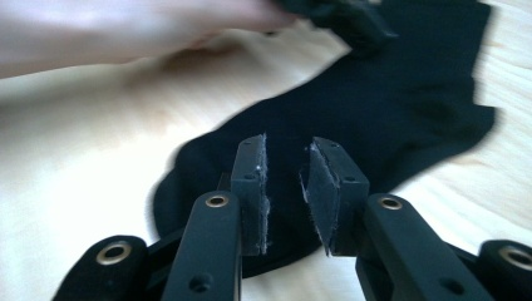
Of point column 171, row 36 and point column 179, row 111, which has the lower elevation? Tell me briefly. The one that's lower is point column 179, row 111.
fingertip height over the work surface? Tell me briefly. The tool tip's height over the work surface is 4.0 cm.
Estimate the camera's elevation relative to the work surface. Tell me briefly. The camera is 14.0 cm above the work surface.
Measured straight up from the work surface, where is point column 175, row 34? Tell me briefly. Relative to the work surface, the height of point column 175, row 34 is 4.2 cm.
